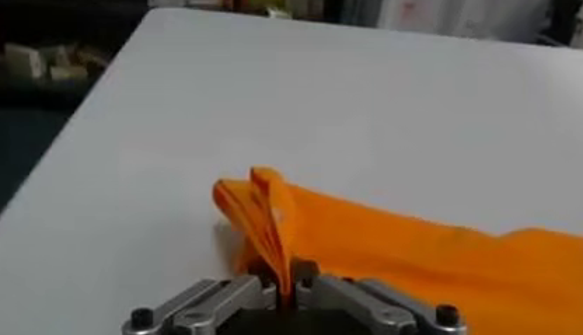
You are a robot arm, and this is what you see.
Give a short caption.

Gripper holding orange cloth

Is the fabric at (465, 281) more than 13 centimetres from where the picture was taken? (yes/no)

yes

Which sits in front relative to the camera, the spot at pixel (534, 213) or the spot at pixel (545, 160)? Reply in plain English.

The spot at pixel (534, 213) is closest.

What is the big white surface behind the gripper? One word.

Table

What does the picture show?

A metal gripper pinches the folded end of an orange cloth on a white table, with a cluttered background behind it.

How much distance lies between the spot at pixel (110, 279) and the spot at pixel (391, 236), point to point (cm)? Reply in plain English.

About 16.6 centimetres apart.

